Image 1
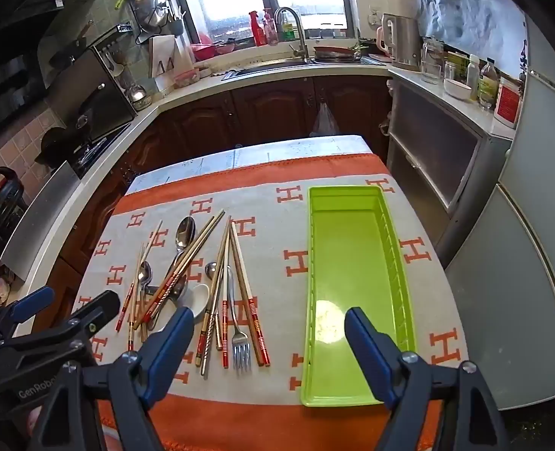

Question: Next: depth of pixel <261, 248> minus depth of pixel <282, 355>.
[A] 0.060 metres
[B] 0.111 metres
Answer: B

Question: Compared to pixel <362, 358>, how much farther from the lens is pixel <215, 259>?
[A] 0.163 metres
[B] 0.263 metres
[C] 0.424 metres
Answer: B

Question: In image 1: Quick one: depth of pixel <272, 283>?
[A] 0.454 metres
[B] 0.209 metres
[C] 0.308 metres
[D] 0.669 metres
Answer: C

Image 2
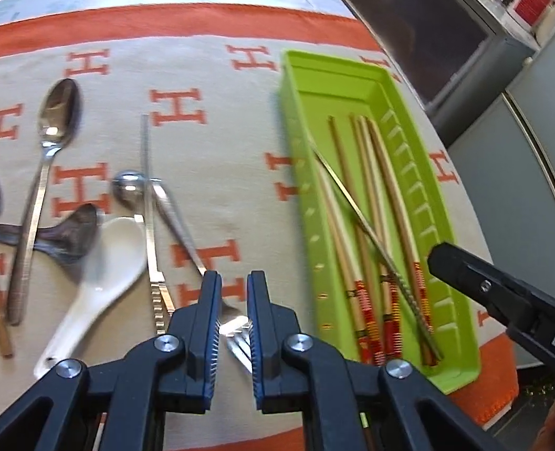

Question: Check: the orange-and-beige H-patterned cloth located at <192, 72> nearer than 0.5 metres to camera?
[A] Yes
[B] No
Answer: A

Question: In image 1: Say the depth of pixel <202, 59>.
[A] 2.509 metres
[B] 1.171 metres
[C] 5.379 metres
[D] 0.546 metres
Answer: B

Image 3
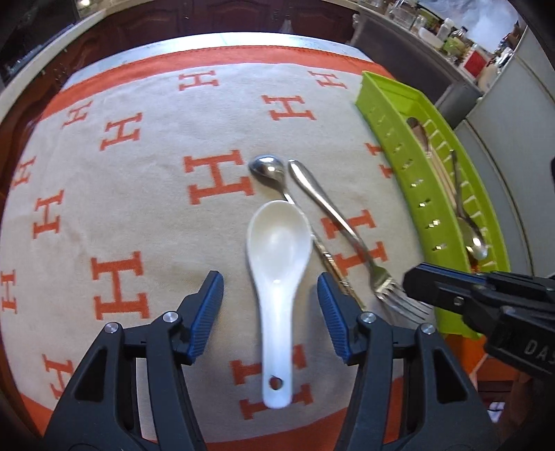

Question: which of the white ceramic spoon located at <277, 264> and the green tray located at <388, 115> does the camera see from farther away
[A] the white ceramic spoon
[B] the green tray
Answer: B

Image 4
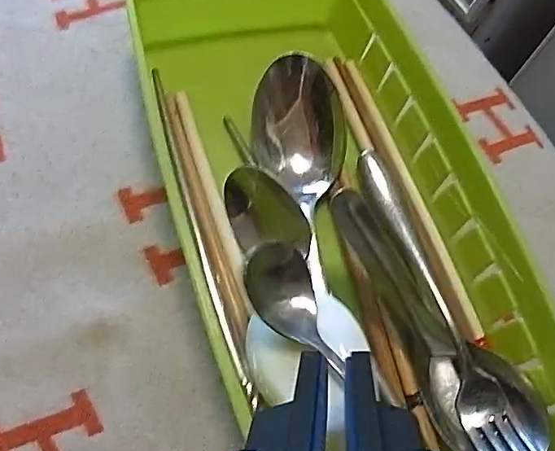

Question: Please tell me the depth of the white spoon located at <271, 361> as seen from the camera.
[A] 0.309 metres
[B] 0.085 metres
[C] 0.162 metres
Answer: C

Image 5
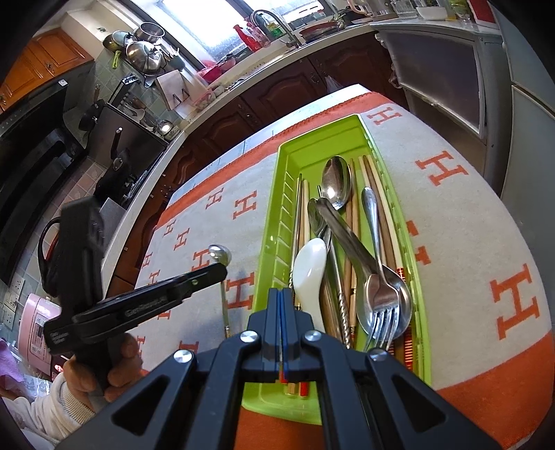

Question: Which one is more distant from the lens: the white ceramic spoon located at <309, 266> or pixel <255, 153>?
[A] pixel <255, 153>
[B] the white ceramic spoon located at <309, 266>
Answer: A

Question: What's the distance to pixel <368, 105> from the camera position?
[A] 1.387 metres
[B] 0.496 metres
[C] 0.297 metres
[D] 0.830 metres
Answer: C

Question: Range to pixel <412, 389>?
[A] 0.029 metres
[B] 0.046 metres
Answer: B

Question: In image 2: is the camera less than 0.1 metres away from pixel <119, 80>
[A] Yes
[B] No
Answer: B

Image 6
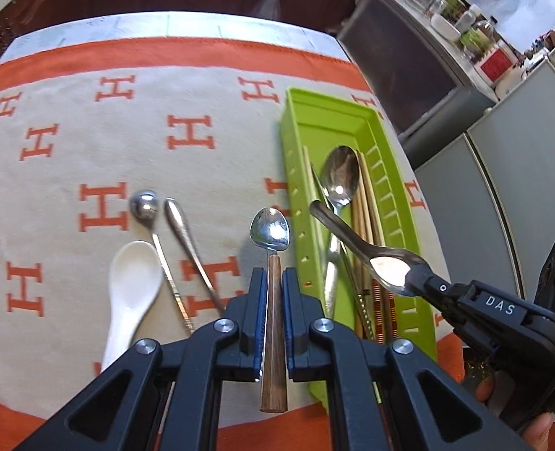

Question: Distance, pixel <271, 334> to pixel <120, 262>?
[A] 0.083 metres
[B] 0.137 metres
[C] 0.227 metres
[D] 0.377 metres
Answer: B

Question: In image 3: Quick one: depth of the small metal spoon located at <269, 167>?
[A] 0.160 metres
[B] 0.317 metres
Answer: A

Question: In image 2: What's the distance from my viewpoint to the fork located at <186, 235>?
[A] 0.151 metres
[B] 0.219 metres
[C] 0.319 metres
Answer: B

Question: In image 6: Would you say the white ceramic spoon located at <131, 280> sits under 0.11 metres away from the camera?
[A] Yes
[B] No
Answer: B

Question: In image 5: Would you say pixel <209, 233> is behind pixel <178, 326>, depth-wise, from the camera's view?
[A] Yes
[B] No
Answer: A

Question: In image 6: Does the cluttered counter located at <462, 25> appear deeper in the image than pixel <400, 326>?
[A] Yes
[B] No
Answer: A

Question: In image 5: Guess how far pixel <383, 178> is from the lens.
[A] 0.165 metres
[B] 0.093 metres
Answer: A

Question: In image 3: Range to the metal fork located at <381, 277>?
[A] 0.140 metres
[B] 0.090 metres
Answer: A

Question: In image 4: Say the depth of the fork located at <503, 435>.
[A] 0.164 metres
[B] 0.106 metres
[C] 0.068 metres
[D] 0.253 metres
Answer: A

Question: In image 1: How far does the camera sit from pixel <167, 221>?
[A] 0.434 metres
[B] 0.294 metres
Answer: A

